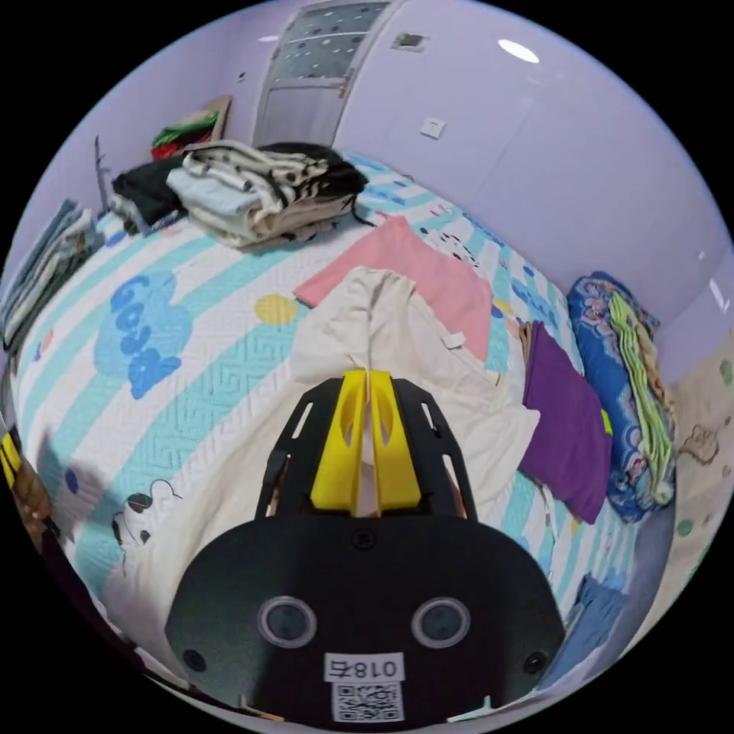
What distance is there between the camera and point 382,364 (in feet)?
0.864

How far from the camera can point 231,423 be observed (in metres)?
0.204

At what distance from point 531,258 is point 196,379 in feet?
4.507

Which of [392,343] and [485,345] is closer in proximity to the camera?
[392,343]

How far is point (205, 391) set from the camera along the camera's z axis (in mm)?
210

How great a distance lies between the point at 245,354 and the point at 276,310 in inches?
3.22

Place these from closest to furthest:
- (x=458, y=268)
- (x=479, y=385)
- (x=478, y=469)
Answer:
(x=478, y=469) < (x=479, y=385) < (x=458, y=268)

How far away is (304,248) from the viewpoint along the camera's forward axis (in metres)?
0.356

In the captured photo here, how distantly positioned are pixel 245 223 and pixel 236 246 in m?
0.069

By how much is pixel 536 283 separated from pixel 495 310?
54.1 centimetres

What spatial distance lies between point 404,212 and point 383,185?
274mm

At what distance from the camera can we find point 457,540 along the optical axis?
0.043 metres

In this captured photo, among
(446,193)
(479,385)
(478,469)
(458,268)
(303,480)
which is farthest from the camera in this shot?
(446,193)

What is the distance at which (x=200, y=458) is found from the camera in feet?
0.580

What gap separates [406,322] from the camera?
0.297 metres

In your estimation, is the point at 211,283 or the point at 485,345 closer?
the point at 211,283

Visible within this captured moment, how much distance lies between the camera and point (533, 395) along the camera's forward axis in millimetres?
328

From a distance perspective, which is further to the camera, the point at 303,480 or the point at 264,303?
the point at 264,303

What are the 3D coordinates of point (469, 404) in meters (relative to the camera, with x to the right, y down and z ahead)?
(0.148, 0.044, 0.288)

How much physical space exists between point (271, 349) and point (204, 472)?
0.165 metres

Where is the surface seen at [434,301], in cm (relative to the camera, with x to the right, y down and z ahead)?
(11.8, -12.4, 35.2)

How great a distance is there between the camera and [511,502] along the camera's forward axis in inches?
10.05

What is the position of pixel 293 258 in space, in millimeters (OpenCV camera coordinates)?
(-130, -204, 339)
